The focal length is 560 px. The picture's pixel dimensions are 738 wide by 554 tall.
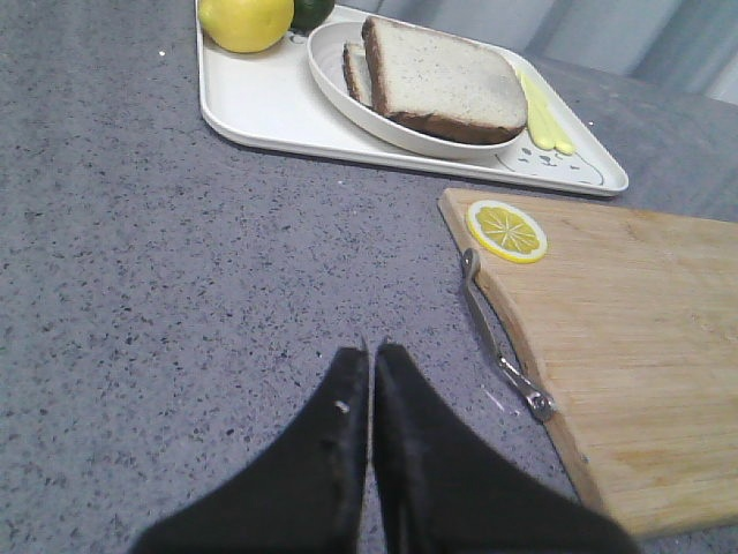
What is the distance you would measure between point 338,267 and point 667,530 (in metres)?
0.205

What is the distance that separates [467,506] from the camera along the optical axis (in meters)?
0.064

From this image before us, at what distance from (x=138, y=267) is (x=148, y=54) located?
22.0 cm

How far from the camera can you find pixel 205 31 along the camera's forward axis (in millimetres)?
456

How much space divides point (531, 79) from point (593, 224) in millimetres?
277

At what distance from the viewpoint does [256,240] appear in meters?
0.324

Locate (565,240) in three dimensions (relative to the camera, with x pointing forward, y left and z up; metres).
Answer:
(0.399, -0.138, 0.007)

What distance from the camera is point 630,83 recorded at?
0.791 m

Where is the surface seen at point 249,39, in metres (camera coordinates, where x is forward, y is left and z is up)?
(0.450, 0.095, 0.167)

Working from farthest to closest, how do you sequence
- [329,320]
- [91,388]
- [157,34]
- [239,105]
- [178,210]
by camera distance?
[157,34] → [239,105] → [178,210] → [329,320] → [91,388]

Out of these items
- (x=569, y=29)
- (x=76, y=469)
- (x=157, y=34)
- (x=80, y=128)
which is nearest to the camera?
(x=76, y=469)

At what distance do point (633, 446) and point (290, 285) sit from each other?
191mm

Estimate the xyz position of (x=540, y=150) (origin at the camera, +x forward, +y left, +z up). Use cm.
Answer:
(52.8, -15.8, 9.3)

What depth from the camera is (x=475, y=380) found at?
0.299 meters

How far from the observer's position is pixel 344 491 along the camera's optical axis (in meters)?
0.068

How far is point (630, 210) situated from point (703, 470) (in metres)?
0.235

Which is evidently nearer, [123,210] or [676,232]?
[123,210]

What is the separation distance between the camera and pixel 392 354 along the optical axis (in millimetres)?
113

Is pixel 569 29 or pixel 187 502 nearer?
pixel 187 502

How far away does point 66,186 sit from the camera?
30.7cm

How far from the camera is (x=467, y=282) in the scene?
339 mm

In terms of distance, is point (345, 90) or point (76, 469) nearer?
point (76, 469)

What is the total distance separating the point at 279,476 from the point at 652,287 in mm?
380
